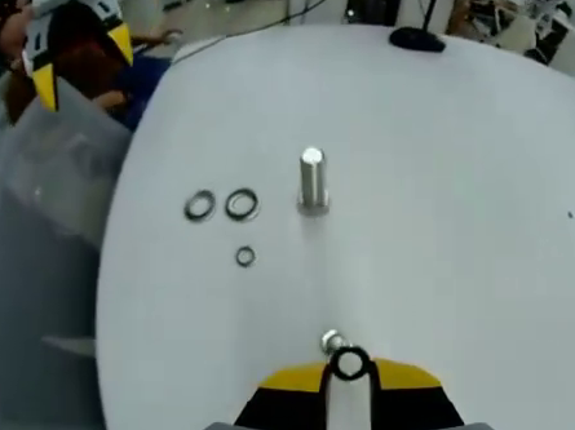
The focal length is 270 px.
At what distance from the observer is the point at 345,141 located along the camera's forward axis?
11.54 inches

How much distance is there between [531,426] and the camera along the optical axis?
0.386 feet

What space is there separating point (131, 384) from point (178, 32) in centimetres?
111.4

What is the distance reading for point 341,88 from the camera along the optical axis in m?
0.343

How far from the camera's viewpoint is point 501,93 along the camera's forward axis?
13.25 inches

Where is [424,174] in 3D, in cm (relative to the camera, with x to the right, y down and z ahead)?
(14.3, -4.5, 26.2)

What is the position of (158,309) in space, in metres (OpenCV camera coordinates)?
(-0.124, 0.083, 0.225)

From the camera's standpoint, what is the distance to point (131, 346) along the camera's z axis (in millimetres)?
210

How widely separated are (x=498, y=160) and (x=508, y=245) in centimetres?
12.2

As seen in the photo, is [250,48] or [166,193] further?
[250,48]

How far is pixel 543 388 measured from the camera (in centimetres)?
13.4

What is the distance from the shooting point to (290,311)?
0.212m

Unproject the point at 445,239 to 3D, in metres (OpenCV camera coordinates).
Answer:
(0.147, 0.021, 0.226)

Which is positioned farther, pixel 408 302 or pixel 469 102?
pixel 469 102

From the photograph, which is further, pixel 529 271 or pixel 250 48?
pixel 250 48

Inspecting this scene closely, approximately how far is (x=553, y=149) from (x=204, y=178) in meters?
0.510

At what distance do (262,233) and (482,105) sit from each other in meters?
0.374

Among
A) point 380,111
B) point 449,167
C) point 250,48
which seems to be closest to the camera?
point 449,167

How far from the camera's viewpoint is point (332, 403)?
0.172 metres

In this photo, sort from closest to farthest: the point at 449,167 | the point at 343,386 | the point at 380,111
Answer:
the point at 343,386
the point at 449,167
the point at 380,111

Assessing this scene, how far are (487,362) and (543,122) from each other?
431 millimetres

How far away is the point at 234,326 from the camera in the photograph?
0.212m

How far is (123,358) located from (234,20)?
2342mm
